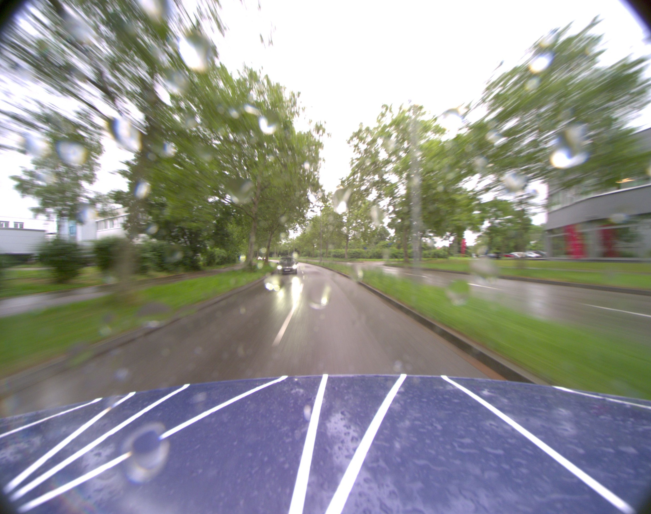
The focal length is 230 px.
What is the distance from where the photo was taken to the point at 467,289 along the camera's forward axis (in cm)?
1068

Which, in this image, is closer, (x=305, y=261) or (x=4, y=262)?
(x=4, y=262)

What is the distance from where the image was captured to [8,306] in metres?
7.95

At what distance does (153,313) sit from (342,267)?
17.6 metres

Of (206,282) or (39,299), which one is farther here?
(206,282)

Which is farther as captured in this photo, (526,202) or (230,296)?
(526,202)

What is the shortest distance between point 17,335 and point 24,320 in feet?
5.10

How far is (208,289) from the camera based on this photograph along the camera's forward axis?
11467 millimetres

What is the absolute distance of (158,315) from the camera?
6.37m

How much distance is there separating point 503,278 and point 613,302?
5.85 meters

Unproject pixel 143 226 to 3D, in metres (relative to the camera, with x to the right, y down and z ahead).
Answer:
(-18.88, -3.20, 24.05)

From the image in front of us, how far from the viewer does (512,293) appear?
933 centimetres

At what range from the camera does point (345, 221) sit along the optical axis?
5645 cm

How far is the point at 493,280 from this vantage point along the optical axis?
43.8 feet

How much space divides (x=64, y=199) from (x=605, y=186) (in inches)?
1603

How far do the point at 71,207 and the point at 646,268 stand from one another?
147 ft

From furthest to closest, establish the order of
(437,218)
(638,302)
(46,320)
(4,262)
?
(437,218) → (4,262) → (638,302) → (46,320)

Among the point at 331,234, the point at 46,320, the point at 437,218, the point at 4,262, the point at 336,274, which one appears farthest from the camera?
the point at 331,234

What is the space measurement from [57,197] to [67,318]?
80.5ft

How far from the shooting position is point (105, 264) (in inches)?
553

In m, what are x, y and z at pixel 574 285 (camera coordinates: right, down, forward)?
(10.38, 1.19, 9.59)

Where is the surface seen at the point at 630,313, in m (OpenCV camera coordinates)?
(7.98, 1.48, 6.02)

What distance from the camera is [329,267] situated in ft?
93.2
